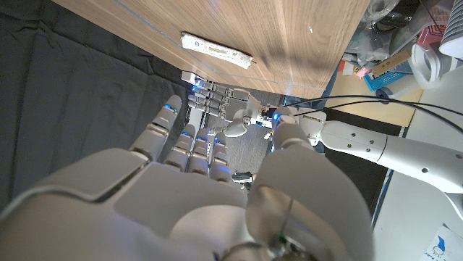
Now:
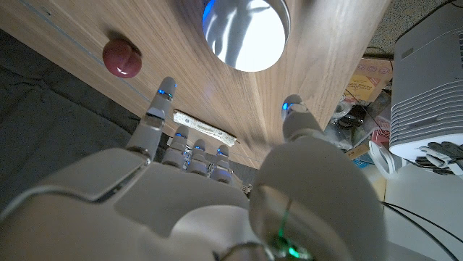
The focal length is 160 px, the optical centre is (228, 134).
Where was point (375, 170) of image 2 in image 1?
[412, 81]
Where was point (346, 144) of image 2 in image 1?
[382, 53]
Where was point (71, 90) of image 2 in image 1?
[73, 29]
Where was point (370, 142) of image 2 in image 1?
[415, 46]
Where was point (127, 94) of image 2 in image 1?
[128, 23]
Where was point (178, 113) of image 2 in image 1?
[186, 35]
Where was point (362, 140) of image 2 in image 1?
[403, 45]
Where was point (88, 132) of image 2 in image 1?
[105, 75]
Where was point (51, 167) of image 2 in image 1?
[85, 111]
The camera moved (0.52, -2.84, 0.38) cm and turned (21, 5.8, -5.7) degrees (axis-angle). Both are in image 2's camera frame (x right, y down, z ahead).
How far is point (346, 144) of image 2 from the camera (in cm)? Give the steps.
Match in image 1: (382, 53)
Lens distortion: small, but non-square pixels can throw off triangulation
Estimated depth ≈ 91.3 cm
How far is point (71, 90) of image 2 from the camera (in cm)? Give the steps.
Match in image 1: (73, 29)
Lens distortion: small, but non-square pixels can throw off triangulation
Estimated depth ≈ 58.9 cm
